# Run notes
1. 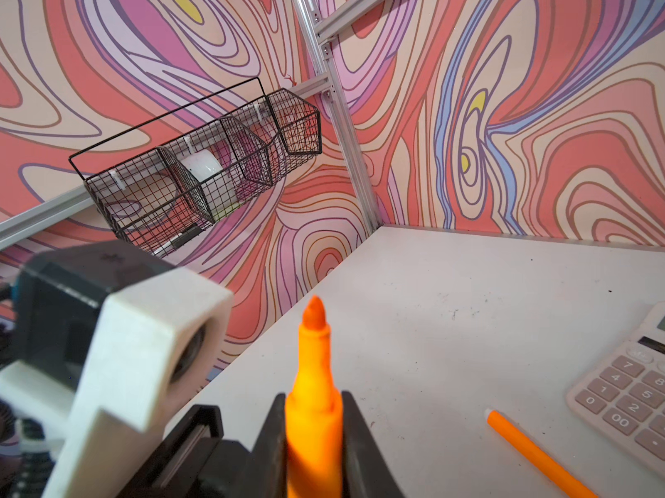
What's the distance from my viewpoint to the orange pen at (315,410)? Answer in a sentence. The depth of the orange pen at (315,410) is 70 mm.
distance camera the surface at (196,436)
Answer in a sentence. The depth of the surface at (196,436) is 123 mm.
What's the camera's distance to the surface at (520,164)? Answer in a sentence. The camera's distance to the surface at (520,164) comes out to 518 mm.
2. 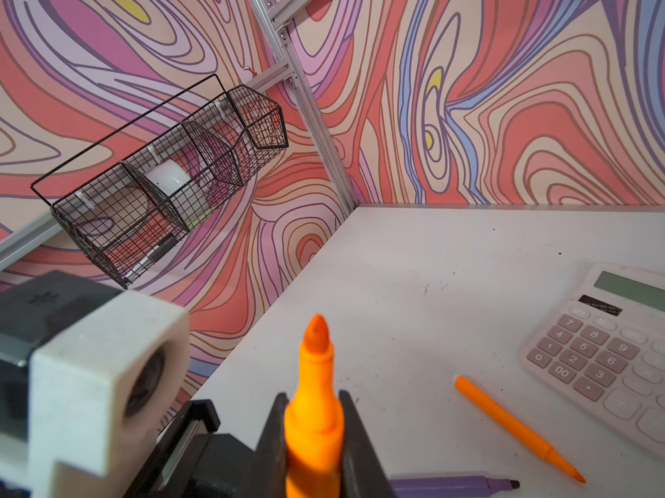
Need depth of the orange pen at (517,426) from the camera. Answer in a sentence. Looking through the camera, the orange pen at (517,426) is about 292 mm away.
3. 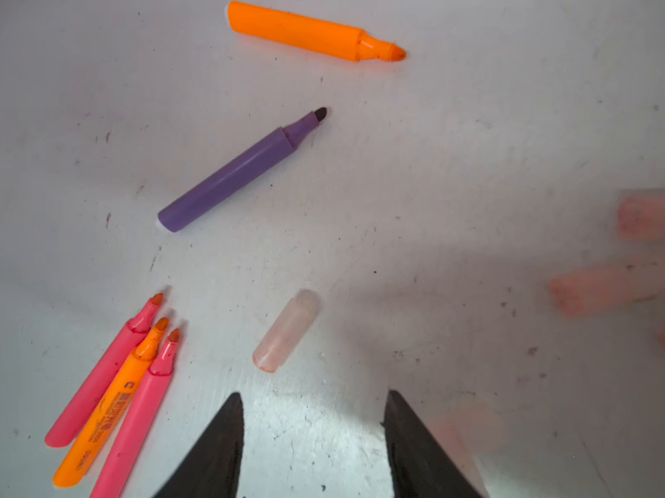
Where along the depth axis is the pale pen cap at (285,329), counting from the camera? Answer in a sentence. In this image, the depth of the pale pen cap at (285,329) is roughly 152 mm.
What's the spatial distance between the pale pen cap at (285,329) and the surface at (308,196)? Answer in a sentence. The distance of the pale pen cap at (285,329) from the surface at (308,196) is about 72 mm.
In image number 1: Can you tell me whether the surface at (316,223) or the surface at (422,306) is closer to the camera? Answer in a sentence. The nearer to the camera, of the surface at (316,223) and the surface at (422,306), is the surface at (422,306).
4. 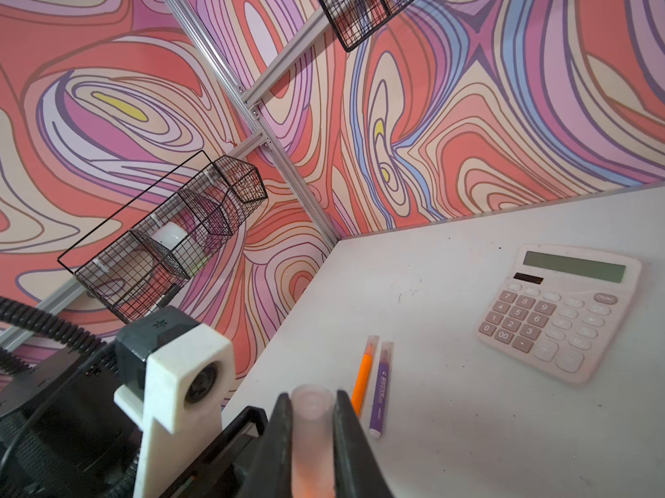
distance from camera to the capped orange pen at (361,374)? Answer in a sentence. In this image, the depth of the capped orange pen at (361,374) is roughly 442 mm.
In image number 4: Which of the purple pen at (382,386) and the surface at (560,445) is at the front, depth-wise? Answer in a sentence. From the camera's viewpoint, the closer of the purple pen at (382,386) and the surface at (560,445) is the surface at (560,445).
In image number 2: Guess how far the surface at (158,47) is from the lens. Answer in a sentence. The range from the camera to the surface at (158,47) is 479 mm.
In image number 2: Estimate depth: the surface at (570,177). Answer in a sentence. Measured from the camera, the surface at (570,177) is 485 mm away.
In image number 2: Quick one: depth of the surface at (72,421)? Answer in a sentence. Looking through the camera, the surface at (72,421) is about 56 mm away.
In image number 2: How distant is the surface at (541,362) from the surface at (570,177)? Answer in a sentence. The straight-line distance between the surface at (570,177) and the surface at (541,362) is 318 mm.
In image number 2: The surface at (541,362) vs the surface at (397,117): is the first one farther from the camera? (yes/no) No
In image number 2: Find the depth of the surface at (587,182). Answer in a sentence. Along the camera's viewing axis, the surface at (587,182) is 474 mm out.
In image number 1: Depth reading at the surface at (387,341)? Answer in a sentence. The camera sees the surface at (387,341) at a depth of 451 mm.
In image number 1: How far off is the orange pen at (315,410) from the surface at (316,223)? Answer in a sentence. The real-world distance between the surface at (316,223) and the orange pen at (315,410) is approximately 654 mm.
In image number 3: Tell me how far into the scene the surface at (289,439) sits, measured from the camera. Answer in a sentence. The picture puts the surface at (289,439) at a depth of 144 mm.
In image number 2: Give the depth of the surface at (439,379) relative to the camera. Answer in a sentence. The surface at (439,379) is at a depth of 364 mm.
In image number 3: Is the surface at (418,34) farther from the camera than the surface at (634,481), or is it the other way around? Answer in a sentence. Out of the surface at (418,34) and the surface at (634,481), the one further from the camera is the surface at (418,34).
